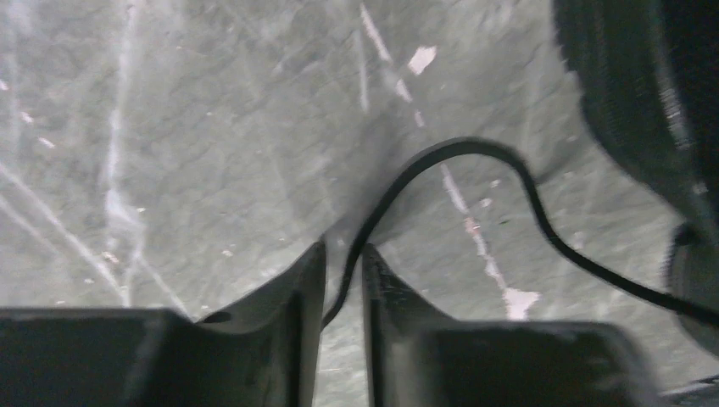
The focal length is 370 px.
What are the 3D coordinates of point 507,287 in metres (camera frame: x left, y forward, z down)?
(-0.069, 0.168, 0.037)

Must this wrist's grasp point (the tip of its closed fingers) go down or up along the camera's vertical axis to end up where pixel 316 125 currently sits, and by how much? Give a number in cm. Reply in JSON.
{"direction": "up", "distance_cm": 4.4}

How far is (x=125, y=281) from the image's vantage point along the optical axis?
161mm

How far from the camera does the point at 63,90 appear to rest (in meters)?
0.112

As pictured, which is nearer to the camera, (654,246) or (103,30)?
(103,30)

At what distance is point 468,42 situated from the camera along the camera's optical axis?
10.7cm

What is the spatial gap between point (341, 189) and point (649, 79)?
0.093 meters

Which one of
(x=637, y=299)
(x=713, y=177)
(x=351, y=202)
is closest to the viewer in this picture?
(x=713, y=177)

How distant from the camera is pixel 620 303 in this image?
17.8 centimetres

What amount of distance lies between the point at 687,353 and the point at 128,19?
30.2 cm

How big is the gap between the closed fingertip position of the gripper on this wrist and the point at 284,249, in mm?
25

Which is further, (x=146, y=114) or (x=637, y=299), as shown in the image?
(x=637, y=299)

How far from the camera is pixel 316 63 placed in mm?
109

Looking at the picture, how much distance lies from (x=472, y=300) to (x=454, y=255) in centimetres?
3.2

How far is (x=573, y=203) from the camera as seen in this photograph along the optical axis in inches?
5.56

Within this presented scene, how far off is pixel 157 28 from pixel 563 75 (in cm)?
12.1

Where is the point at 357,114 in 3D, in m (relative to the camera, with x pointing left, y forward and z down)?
(0.000, 0.119, -0.029)

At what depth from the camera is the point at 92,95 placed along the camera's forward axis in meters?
0.113

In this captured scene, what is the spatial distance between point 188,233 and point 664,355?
0.259 metres

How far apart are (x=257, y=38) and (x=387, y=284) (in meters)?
0.079

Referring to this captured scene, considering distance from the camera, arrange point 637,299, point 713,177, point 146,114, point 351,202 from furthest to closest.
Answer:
point 637,299 → point 351,202 → point 146,114 → point 713,177

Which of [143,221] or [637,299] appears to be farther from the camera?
[637,299]

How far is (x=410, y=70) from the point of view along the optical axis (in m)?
0.111

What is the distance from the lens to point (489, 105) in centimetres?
11.8

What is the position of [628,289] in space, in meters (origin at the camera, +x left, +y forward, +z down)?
(-0.128, 0.172, 0.040)

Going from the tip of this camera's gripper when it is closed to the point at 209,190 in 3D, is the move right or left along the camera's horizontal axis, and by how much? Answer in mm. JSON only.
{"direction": "left", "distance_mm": 49}

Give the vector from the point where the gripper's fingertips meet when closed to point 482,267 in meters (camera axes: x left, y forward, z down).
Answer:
(-0.061, 0.011, 0.010)
